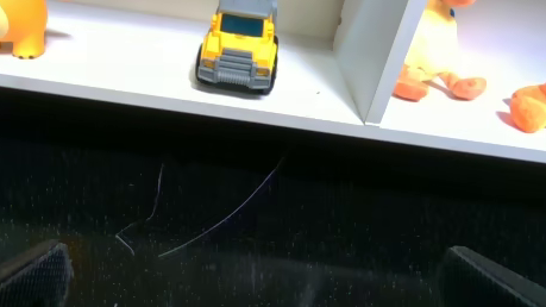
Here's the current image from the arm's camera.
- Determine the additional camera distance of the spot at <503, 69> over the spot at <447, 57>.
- Roughly 3.1 in
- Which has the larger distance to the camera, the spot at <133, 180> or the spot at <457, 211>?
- The spot at <457, 211>
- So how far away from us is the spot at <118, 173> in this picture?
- Roughly 13.6 in
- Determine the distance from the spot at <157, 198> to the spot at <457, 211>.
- Roughly 11.6 in
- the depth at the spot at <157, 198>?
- Roughly 13.0 in
